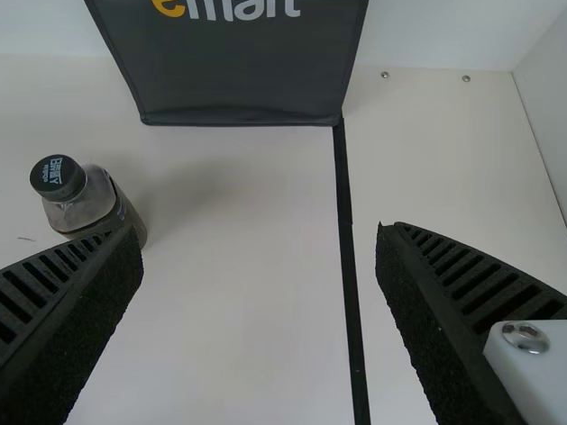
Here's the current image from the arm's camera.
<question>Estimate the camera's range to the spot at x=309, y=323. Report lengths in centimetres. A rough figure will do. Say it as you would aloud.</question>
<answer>forty-two centimetres</answer>
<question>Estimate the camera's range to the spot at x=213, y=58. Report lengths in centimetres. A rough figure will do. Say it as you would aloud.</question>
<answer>forty-two centimetres</answer>
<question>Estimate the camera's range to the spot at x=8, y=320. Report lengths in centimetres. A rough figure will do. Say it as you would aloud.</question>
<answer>seven centimetres</answer>
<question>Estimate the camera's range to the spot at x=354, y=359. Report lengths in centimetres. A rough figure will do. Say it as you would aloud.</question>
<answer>forty centimetres</answer>
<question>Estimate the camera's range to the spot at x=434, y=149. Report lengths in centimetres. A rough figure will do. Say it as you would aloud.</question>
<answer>fifty-three centimetres</answer>
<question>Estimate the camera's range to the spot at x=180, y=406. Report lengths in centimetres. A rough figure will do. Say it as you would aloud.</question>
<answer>thirty-seven centimetres</answer>
